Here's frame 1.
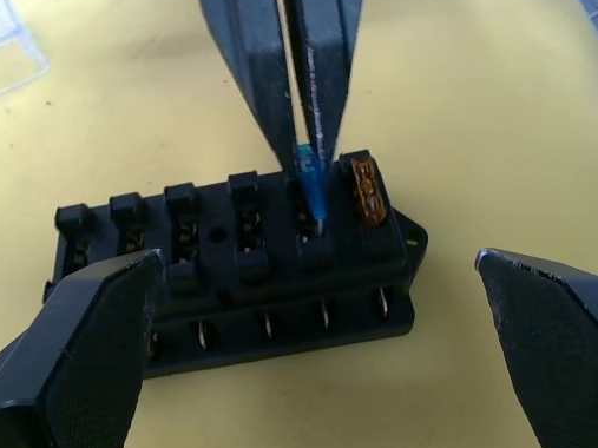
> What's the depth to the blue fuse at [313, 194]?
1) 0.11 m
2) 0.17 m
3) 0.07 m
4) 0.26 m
1) 0.11 m
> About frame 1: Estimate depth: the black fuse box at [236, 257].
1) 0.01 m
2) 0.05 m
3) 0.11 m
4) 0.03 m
3) 0.11 m
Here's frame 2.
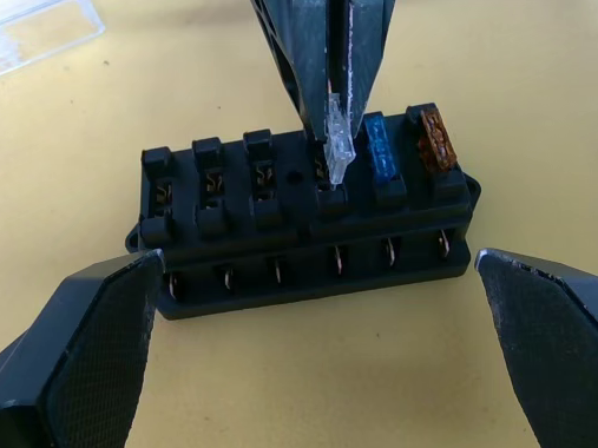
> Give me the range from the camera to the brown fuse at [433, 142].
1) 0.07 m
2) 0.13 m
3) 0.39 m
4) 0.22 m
2) 0.13 m
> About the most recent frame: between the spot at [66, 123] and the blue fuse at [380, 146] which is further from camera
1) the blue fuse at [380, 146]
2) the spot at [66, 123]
2) the spot at [66, 123]
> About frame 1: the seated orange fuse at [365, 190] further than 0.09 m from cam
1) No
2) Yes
2) Yes
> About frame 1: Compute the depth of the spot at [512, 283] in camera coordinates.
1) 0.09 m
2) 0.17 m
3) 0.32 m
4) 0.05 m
1) 0.09 m
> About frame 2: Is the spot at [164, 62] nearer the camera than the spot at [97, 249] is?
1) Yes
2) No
2) No
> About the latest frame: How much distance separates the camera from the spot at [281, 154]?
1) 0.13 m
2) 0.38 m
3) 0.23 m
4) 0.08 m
1) 0.13 m
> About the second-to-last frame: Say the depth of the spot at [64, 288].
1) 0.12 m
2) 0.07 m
2) 0.07 m
